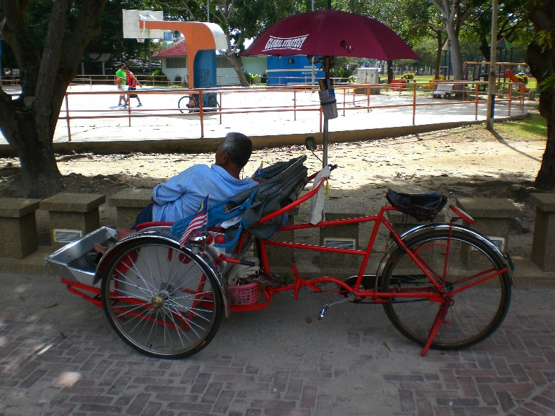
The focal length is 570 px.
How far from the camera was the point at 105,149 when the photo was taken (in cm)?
1170

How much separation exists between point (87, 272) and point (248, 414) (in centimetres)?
143

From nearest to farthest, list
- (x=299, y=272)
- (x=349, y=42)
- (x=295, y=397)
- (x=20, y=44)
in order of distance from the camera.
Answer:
1. (x=295, y=397)
2. (x=349, y=42)
3. (x=299, y=272)
4. (x=20, y=44)

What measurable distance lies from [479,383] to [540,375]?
0.38 metres

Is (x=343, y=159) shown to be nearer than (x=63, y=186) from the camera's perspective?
No

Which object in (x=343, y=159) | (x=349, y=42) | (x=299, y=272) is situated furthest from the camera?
(x=343, y=159)

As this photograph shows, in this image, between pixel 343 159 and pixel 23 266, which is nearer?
pixel 23 266

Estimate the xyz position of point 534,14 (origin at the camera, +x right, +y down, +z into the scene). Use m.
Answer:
(2.87, -2.16, 6.38)

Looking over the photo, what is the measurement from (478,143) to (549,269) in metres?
8.24

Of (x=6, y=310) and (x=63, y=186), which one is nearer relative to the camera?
(x=6, y=310)

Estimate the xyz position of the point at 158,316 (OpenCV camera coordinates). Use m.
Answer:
(-0.84, 0.77, 4.04)

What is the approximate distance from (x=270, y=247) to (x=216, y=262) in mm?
1314

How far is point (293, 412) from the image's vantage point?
3062mm

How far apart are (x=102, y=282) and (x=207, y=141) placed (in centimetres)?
853

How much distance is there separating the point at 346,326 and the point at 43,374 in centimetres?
199

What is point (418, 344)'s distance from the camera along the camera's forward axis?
3.68 m

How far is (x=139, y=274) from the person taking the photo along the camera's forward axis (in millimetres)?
3666

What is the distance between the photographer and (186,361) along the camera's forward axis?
3584 mm

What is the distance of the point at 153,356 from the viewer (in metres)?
3.61

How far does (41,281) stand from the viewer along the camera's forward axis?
4.84 meters

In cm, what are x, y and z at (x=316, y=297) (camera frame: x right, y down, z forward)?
(31, 71, 453)

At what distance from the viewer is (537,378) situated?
3307 mm

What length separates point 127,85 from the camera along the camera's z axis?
23.0m
